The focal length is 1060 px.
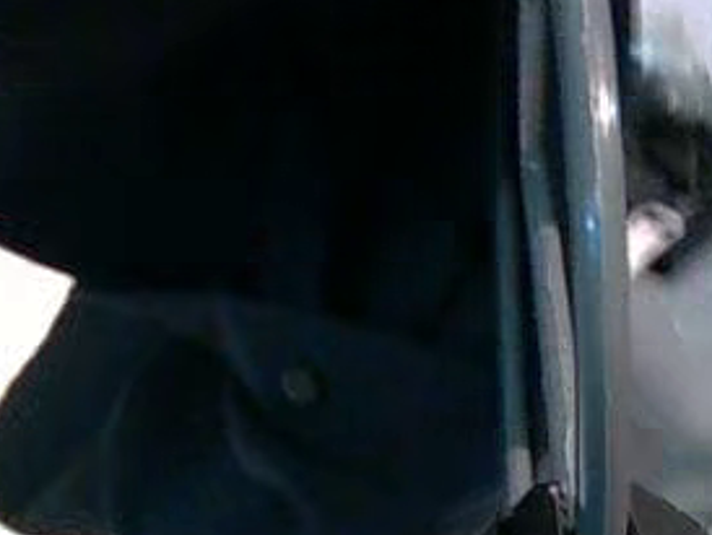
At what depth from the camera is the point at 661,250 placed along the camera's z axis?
1.04 meters

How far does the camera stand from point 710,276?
1.02m

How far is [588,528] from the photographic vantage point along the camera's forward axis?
0.265 ft

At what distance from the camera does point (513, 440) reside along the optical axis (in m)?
0.10

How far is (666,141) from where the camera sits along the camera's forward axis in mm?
1084

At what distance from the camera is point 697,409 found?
0.90 m
